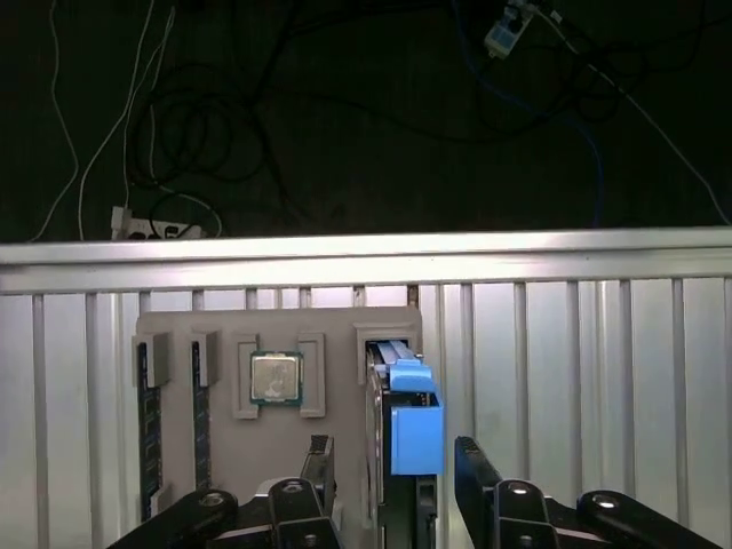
Q: What's the minimum gripper opening that fits around the processor chip?
A: 3.4 centimeters
Q: Work out how far the processor chip is from the camera's viewpoint.
A: 31.4 centimeters
